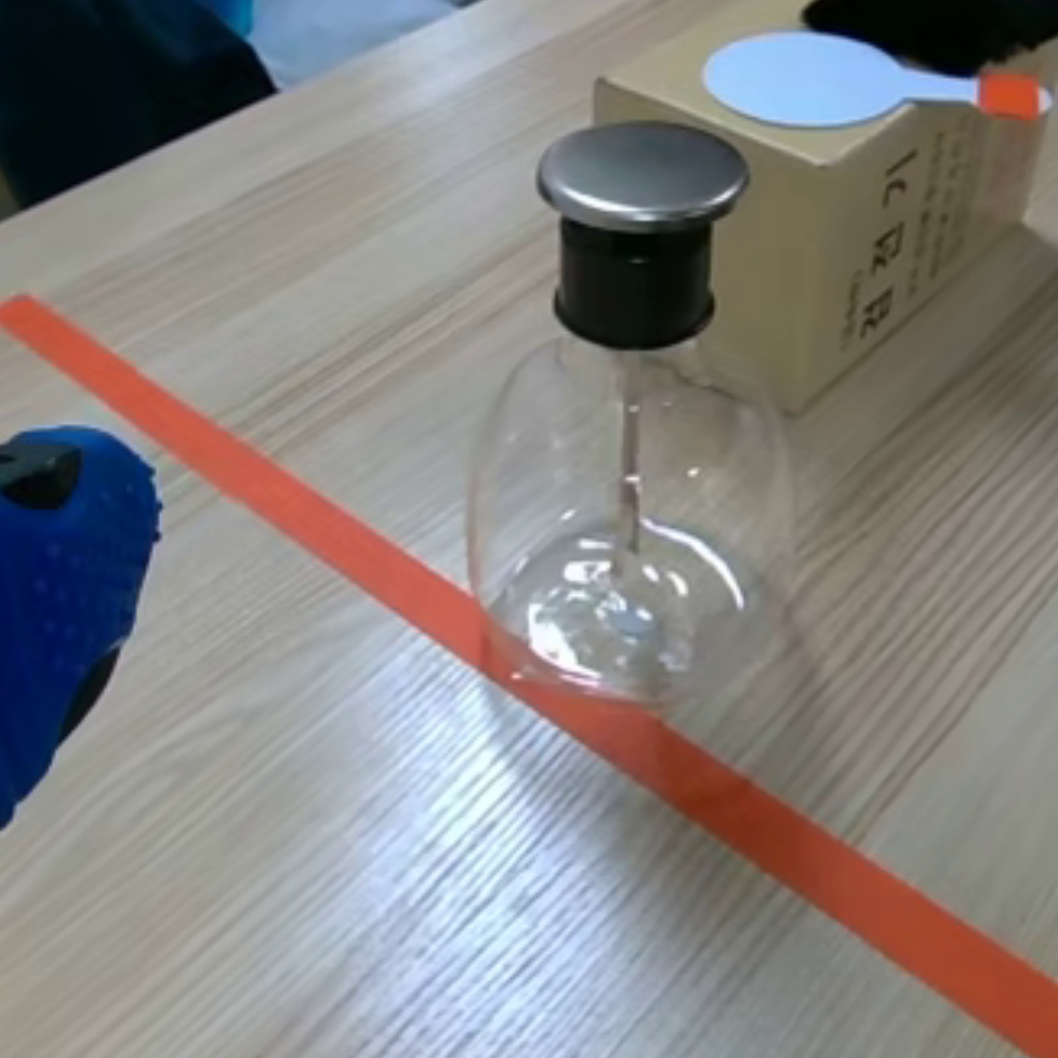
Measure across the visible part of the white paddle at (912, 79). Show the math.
True span ~ 11.6 cm
Edges: (705, 79), (1030, 79)
Span in the image = 1030 - 705 = 325 px
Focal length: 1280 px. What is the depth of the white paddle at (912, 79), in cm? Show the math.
Distance from the camera = focal length * true span / span in the image = 1280 * 11.6 / 325 = 45.7 cm
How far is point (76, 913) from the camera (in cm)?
32.5
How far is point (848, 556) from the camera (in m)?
0.409
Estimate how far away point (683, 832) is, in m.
0.336
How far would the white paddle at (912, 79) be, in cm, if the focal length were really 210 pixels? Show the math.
Distance from the camera = focal length * true span / span in the image = 210 * 11.6 / 325 = 7.5 cm
